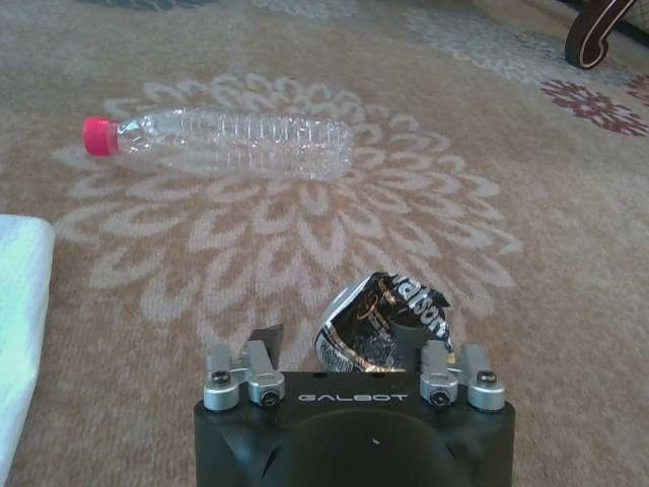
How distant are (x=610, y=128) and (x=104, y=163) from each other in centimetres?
80.8

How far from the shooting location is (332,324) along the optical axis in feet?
0.778

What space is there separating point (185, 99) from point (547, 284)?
442 mm

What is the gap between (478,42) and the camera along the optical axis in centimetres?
93.0

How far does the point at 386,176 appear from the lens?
0.448 metres

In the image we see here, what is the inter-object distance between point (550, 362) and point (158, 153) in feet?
1.228

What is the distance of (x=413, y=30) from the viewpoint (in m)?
0.875

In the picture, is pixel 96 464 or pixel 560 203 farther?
pixel 560 203

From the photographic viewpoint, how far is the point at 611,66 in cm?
104.3

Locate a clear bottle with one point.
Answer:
[238,142]

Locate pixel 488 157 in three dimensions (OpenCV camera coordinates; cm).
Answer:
(22.3, -11.9, 53.1)

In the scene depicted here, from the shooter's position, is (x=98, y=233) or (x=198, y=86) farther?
(x=198, y=86)

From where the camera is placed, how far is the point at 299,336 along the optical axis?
28.1cm

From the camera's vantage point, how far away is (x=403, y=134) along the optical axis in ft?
1.723

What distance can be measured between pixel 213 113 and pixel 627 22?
1702mm

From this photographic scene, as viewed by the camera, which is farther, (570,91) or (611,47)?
(611,47)

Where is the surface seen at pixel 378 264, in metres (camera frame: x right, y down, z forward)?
(0.050, 0.015, 0.349)

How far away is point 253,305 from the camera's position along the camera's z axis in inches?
11.45

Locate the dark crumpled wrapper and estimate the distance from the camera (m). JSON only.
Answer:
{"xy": [385, 315], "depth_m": 0.245}
